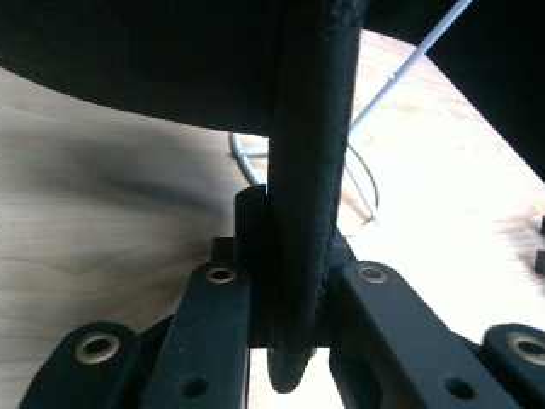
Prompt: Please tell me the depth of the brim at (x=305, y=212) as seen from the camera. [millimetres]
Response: 62 mm

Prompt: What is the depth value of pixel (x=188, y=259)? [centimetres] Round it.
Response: 19 cm

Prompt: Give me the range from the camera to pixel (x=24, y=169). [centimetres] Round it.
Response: 18 cm

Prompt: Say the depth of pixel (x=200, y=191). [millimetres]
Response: 225 mm

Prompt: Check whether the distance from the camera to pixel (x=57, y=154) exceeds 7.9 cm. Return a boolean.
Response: true

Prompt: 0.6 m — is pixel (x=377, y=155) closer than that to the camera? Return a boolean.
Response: true

